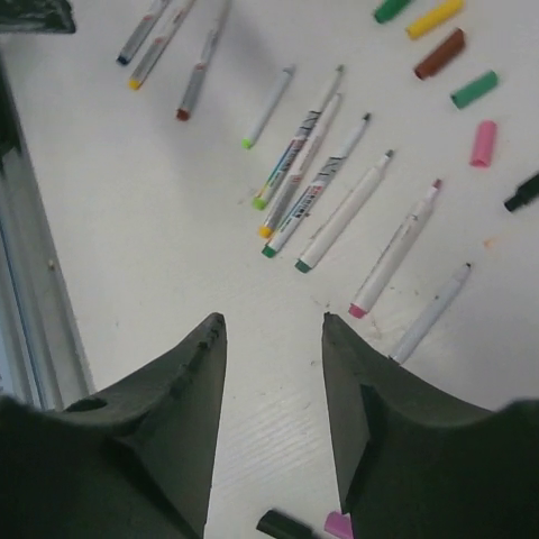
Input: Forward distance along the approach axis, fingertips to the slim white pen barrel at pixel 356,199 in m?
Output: 0.164 m
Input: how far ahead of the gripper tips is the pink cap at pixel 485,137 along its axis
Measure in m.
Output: 0.180 m
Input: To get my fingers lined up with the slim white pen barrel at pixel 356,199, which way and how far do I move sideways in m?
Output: right by 0.058 m
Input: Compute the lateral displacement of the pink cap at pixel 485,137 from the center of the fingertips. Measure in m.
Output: right by 0.143 m
